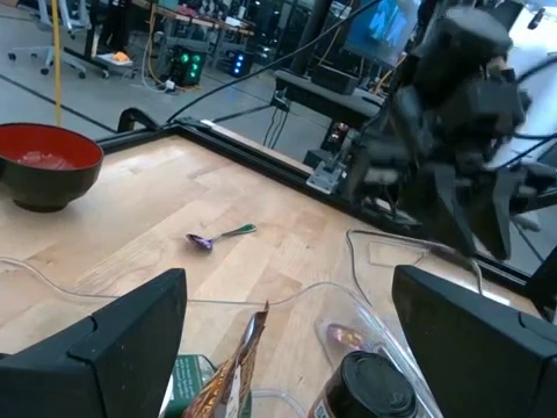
depth reading for the black-lidded jar at pixel (x=375, y=383) = 204 mm.
camera distance the point at (x=195, y=273) minus the snack packet at pixel (x=231, y=372) = 230 mm.
estimated depth of the point at (x=273, y=275) = 449 mm.
distance from camera to the point at (x=156, y=105) = 3531 mm.
camera-to-point at (x=345, y=197) distance = 705 mm.
est. distance the snack packet at pixel (x=231, y=372) to the black-lidded jar at pixel (x=375, y=383) = 83 mm.
depth to the point at (x=363, y=258) = 576 mm.
the point at (x=351, y=122) or the point at (x=551, y=305) nearer camera = The point at (x=551, y=305).
